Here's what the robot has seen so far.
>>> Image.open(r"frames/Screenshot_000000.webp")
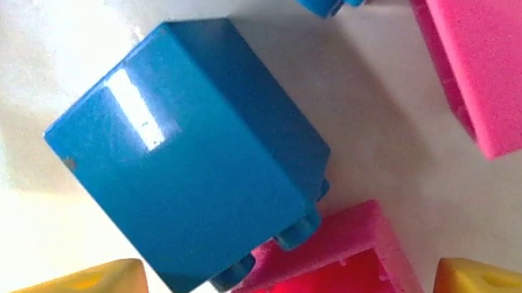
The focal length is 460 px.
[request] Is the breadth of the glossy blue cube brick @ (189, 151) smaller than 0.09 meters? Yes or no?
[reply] Yes.
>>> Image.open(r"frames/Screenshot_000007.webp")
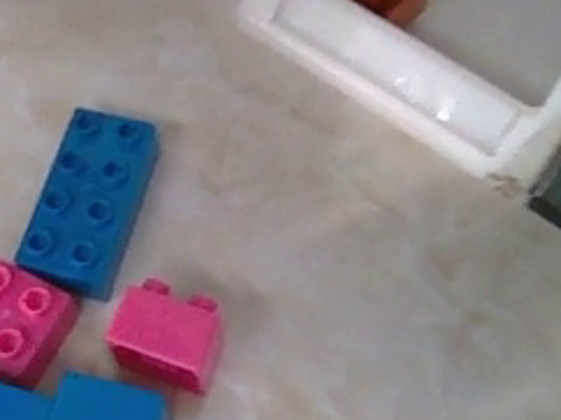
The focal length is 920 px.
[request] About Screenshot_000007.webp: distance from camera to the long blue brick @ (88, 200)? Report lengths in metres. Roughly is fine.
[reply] Around 0.31 meters.
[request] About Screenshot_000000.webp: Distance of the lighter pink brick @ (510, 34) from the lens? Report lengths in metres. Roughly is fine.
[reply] Around 0.06 meters.
